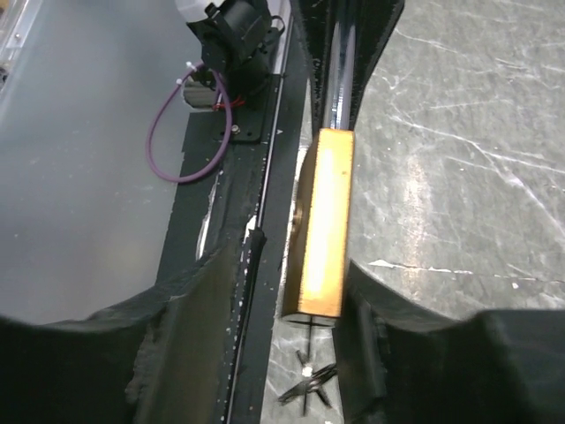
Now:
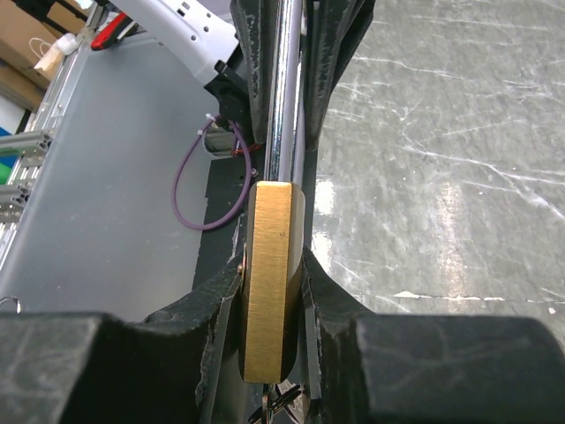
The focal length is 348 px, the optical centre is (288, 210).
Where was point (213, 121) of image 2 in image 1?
[193, 71]
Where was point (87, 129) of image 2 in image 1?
[51, 66]
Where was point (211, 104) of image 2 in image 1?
[193, 51]
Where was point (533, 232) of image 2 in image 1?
[507, 211]
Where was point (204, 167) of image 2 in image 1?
[181, 120]
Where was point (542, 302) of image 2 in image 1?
[507, 277]
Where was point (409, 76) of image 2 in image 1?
[403, 44]
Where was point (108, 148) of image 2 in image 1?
[75, 90]
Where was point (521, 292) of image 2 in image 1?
[489, 267]
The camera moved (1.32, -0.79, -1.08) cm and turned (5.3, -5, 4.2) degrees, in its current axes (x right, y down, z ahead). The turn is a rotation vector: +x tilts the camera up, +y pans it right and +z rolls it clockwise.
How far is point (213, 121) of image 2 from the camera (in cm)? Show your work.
In image 1: (193, 71)
Lens distortion: small
Without the rotation = (193, 71) rotated by (-5.3, 5, -4.2) degrees = (219, 115)
Shift in x = 219 - 213 = 6 px, too small to triangulate
Depth by eye ≈ 57.5 cm
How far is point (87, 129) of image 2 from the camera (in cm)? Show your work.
In image 1: (51, 66)
Lens distortion: small
Without the rotation = (51, 66) rotated by (-5.3, 5, -4.2) degrees = (91, 124)
Shift in y = 124 - 129 = -5 px, too small to triangulate
Depth by eye ≈ 67.1 cm
